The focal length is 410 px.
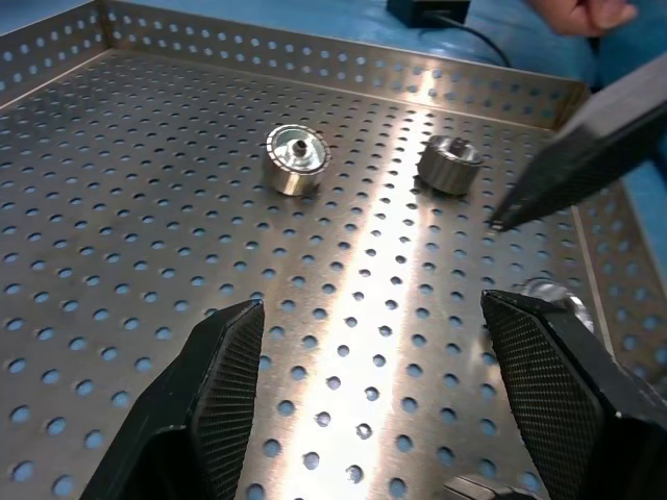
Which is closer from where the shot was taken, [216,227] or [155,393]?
[155,393]

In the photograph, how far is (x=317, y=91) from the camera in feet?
1.170

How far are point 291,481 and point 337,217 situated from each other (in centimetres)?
14.8

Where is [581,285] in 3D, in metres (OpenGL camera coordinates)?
(0.139, -0.019, -0.231)

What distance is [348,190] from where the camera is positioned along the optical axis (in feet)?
0.890

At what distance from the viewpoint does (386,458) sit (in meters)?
0.161

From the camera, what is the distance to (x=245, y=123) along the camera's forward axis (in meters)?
0.318

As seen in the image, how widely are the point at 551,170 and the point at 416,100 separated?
282mm

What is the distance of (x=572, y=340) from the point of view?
2.87 inches

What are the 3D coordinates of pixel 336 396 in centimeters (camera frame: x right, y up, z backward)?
(0.1, -6.1, -17.5)

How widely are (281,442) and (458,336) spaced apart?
0.096 meters

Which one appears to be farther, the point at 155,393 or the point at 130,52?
the point at 130,52

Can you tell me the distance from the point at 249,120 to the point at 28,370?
223 mm

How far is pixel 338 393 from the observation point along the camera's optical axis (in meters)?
0.176

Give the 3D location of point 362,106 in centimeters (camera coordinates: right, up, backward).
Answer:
(2.3, 12.3, -34.3)

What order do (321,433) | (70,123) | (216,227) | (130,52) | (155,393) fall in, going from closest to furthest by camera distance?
(155,393), (321,433), (216,227), (70,123), (130,52)

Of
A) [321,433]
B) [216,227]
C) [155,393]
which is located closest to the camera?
[155,393]

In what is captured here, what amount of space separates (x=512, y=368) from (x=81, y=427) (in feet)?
0.531

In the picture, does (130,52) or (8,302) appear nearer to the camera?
(8,302)

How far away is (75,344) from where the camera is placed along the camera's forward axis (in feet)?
0.610

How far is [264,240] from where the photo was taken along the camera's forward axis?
237mm

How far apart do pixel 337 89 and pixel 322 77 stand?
1.6cm

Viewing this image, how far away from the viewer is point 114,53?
1.255 feet
